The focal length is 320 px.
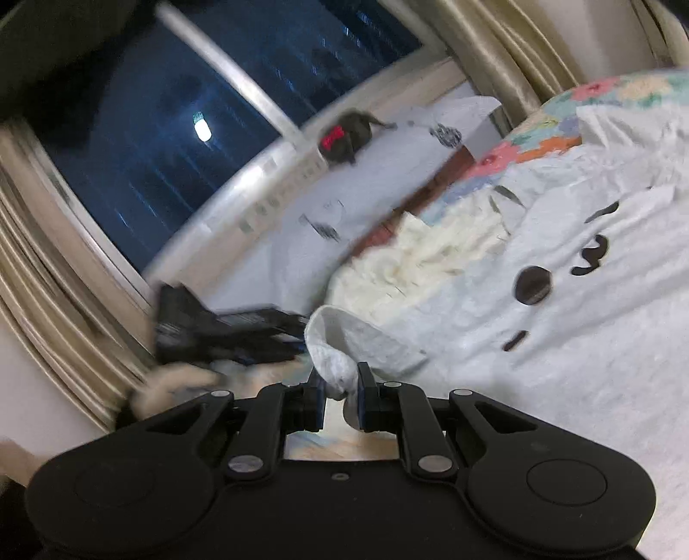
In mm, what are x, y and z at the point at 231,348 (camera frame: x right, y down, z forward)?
(-104, 47, 295)

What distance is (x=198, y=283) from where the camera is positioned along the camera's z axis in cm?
96.2

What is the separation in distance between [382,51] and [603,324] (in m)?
1.34

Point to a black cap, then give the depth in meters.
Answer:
[344,140], 0.693 meters

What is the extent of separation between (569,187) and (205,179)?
3.277ft

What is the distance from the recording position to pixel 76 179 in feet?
2.79

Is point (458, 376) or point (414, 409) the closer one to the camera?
point (414, 409)

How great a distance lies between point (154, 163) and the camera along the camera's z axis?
2.943 feet

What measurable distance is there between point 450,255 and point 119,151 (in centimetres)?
114.0

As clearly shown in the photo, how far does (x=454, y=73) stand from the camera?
0.90 m

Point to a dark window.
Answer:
(193, 107)

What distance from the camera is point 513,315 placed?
0.904ft

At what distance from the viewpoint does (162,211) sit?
94.3cm

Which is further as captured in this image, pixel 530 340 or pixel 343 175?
pixel 343 175

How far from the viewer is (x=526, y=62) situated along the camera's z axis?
677mm

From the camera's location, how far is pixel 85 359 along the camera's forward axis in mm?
929

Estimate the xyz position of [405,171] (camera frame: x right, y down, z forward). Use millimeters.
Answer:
(139, -269, 623)

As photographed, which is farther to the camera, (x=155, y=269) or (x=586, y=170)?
(x=155, y=269)
